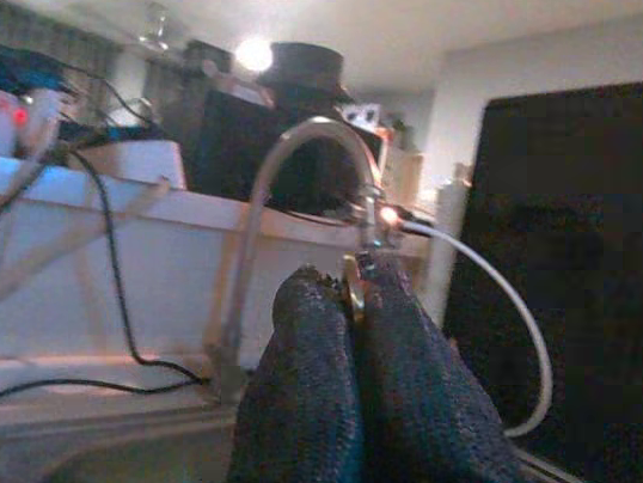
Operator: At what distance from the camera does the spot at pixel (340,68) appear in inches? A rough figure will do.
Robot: 31 inches
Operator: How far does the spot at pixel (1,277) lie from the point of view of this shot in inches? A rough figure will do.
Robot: 17 inches
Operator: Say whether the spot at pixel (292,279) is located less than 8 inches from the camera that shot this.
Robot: Yes
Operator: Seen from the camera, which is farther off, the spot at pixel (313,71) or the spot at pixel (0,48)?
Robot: The spot at pixel (313,71)
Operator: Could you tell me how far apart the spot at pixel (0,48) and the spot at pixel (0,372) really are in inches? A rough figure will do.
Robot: 12 inches
